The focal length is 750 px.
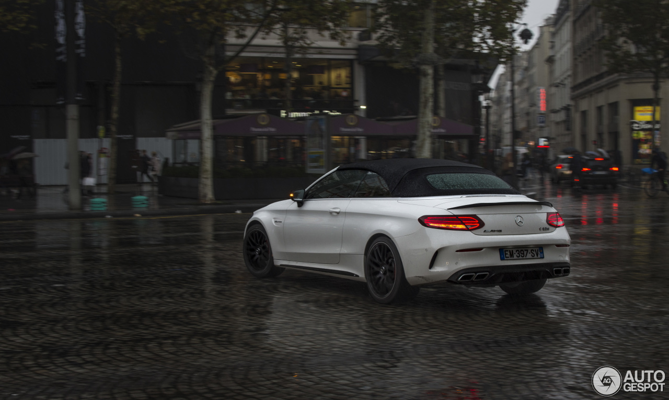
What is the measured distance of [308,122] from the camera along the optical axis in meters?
24.7

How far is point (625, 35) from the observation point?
123ft

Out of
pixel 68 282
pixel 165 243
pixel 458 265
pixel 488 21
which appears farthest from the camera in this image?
pixel 488 21

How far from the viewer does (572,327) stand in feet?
20.4

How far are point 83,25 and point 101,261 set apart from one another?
1257cm

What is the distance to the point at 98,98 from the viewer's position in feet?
128

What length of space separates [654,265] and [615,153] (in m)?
37.7

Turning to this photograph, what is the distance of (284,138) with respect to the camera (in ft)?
93.0

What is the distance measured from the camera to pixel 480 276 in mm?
6652

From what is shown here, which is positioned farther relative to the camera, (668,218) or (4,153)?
(4,153)

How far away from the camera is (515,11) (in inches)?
1379

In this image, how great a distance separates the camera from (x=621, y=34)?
1490 inches

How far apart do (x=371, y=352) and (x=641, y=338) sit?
7.00 feet

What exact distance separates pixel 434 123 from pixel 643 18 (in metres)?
13.9

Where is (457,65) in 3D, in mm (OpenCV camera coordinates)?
(7733, -8439, 47281)

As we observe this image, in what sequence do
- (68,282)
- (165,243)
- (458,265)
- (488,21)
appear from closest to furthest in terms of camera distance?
1. (458,265)
2. (68,282)
3. (165,243)
4. (488,21)

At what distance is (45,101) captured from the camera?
38562 millimetres

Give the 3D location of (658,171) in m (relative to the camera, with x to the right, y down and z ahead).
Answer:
(11.21, -0.98, 26.02)

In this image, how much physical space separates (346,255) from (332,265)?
311mm

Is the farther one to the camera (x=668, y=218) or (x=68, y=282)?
(x=668, y=218)

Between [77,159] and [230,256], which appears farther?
[77,159]

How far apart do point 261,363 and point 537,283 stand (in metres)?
3.58

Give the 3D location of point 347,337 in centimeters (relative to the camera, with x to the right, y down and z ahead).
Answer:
(10, 107, 588)
